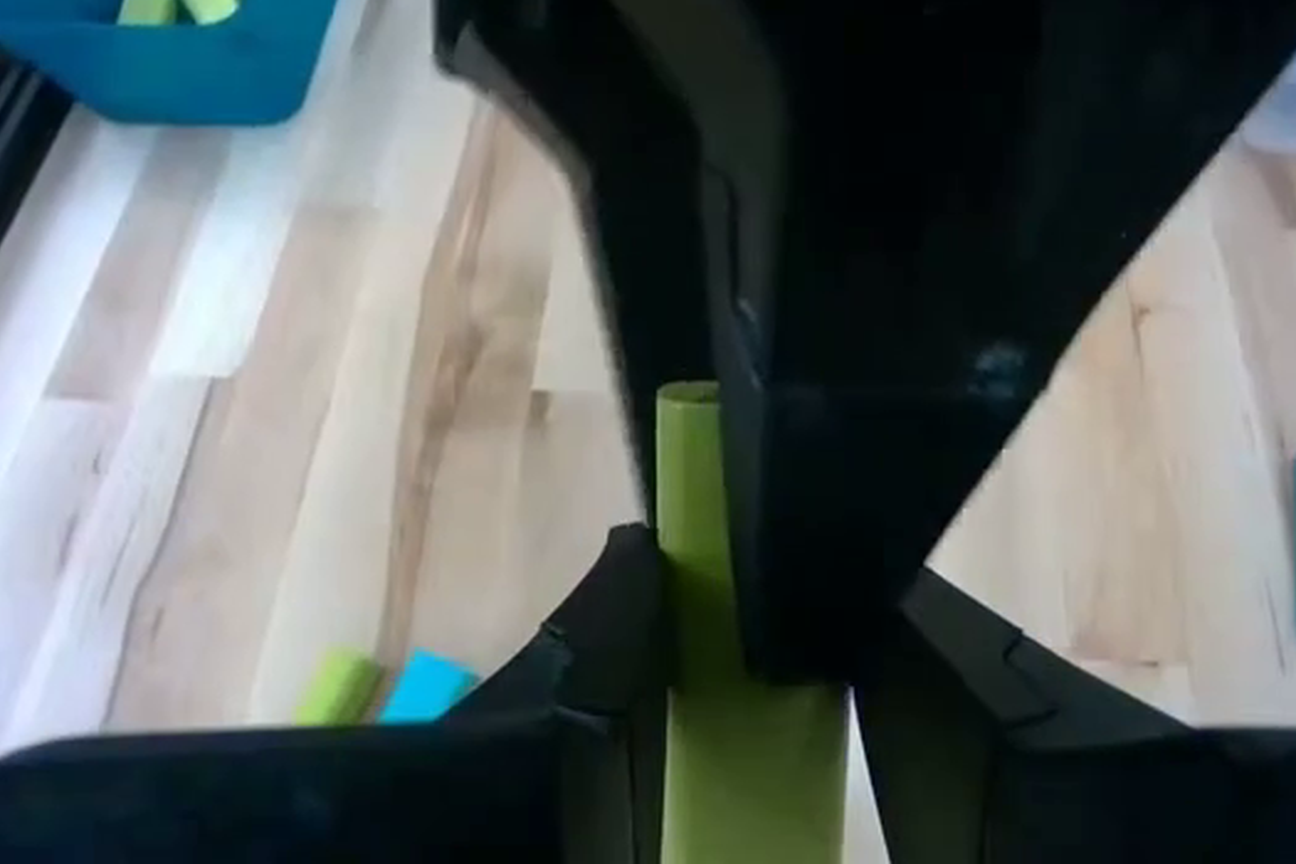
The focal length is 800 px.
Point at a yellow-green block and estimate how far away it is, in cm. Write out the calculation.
Pixel: (336, 699)
Endpoints: (314, 681), (367, 708)
Size in pixels = sqrt((367 - 314)**2 + (708 - 681)**2) = 59 px
Real size ~ 2.1 cm
Distance = focal length * real size / size in pixels = 800 * 2.1 / 59 = 28.5 cm
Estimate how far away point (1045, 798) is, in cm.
5.5
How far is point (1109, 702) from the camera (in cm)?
6.3
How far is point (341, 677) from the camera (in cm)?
28.2
